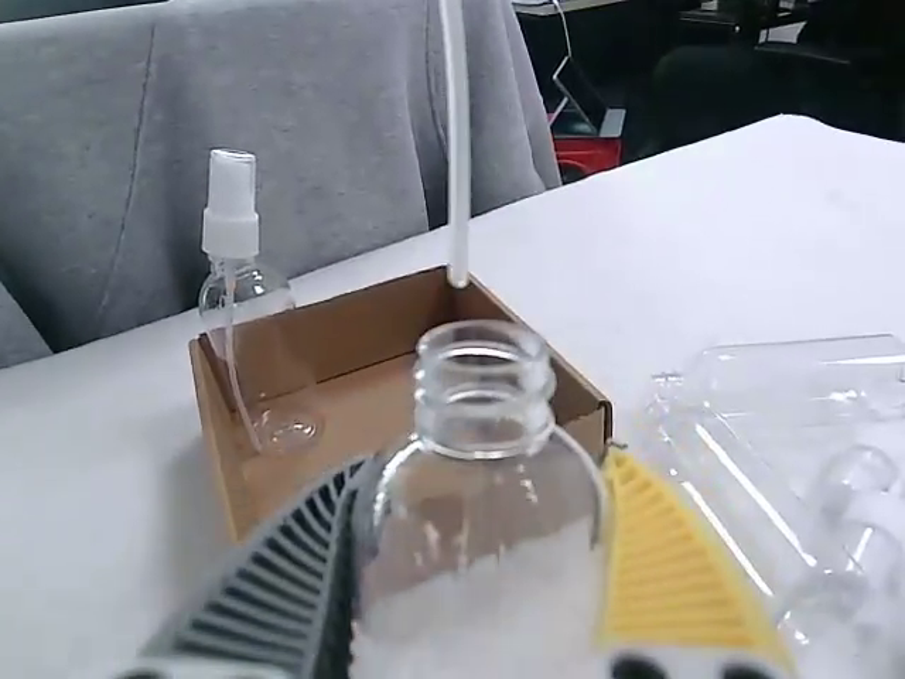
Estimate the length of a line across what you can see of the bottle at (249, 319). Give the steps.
Actual size: about 14.3 cm
Opposite edges: (210, 160), (283, 453)
Size in pixels = sqrt((283 - 210)^2 + (453 - 160)^2) = 302 px
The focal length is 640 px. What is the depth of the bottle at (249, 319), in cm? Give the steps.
Distance = focal length * actual size / size in pixels = 640 * 14.3 / 302 = 30.3 cm
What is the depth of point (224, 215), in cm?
26.8
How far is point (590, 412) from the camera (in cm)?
25.2
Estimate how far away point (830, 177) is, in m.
0.557
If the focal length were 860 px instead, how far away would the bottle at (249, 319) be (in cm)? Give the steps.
Distance = focal length * actual size / size in pixels = 860 * 14.3 / 302 = 40.7 cm
